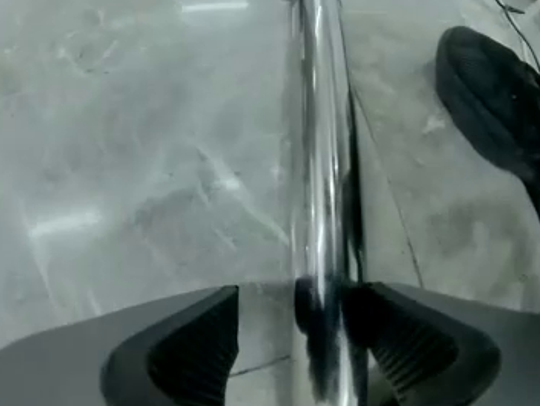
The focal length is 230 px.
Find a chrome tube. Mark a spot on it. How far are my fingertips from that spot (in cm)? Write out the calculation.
Where the fingertips would meet: pixel (314, 284), depth ≈ 11.0 cm
Chrome tube: pixel (326, 362), depth ≈ 9.0 cm
Ahead = object depth − fingertip depth = 9.0 − 11.0 = -2.0 cm
Right of the fingertips ≈ 0.5 cm
Down from the fingertips ≈ 3.2 cm
Distance = √(ahead² + right² + down²) = √((-2.0)² + 0.5² + 3.2²) = 3.8 cm
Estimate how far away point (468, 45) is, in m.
0.142
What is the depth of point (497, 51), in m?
0.130
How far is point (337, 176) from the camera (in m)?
0.111
